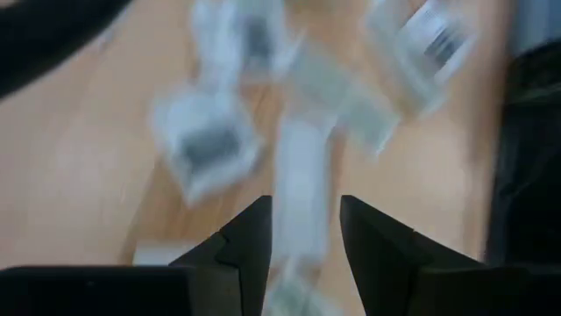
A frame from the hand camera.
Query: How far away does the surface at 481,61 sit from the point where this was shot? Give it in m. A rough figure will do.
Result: 0.23 metres
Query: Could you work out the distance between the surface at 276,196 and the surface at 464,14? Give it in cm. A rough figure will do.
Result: 22 centimetres
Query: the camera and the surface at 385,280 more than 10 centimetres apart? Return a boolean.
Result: false
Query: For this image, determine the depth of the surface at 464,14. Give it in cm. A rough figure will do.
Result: 23 centimetres
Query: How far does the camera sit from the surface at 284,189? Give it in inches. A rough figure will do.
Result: 6 inches
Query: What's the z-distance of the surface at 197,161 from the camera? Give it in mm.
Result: 149 millimetres
